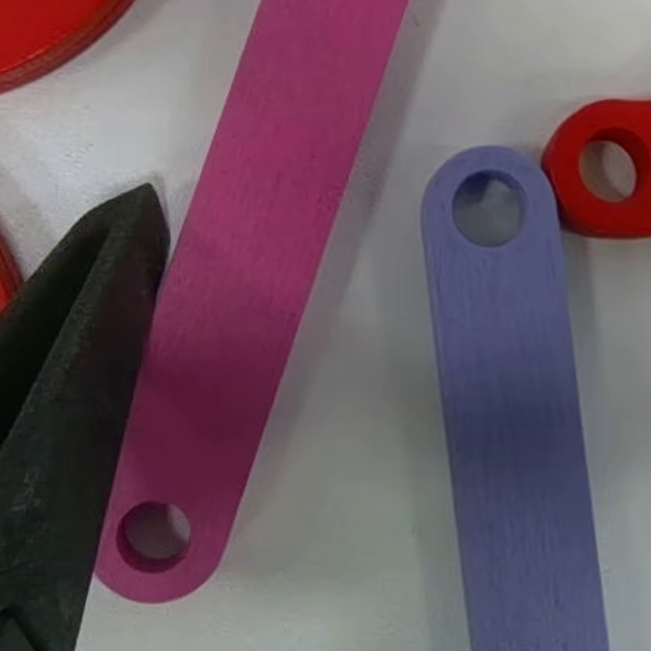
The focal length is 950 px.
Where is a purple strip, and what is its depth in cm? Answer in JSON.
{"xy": [513, 451], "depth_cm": 12.4}
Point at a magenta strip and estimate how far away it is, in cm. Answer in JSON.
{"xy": [294, 113], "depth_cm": 12.0}
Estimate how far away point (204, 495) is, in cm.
11.9
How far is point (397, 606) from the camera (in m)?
0.128
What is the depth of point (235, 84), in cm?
11.9
